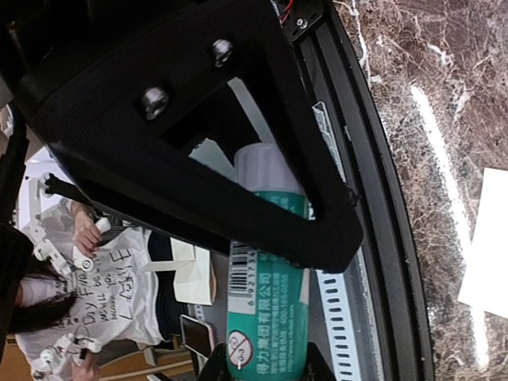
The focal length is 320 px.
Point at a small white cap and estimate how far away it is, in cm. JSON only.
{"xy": [264, 170], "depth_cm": 8.4}
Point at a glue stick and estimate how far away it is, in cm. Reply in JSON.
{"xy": [267, 287], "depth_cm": 7.9}
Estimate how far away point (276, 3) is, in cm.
38.4
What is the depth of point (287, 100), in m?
0.076
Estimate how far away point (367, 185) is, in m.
0.295
